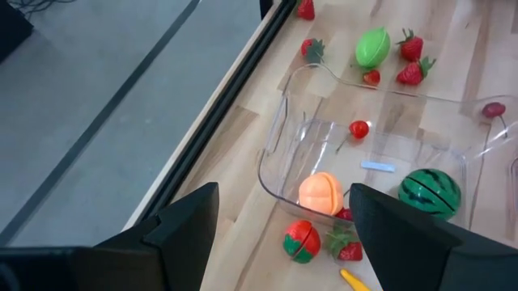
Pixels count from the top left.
Question: Looking at this frame, should the TCP go left to align with the peach-coloured fruit? Write 1 for yes and 0 for no.
Answer: 0

Question: camera to the toy watermelon distance pls
Answer: about 11.1 inches

Question: How far do the fingertips need to slide left or right to match up with the cherry?
Answer: 4.9 inches right

Question: Tell me whether the hand should shift up or down, as the wrist camera sees it, to point at the peach-coloured fruit.
Answer: down

Question: How far apart sideways are the gripper tips and the toy watermelon, and in what direction?
Answer: 6.7 inches right

Question: how far do the fingers have to go forward to get to the cherry
Answer: about 10.1 inches

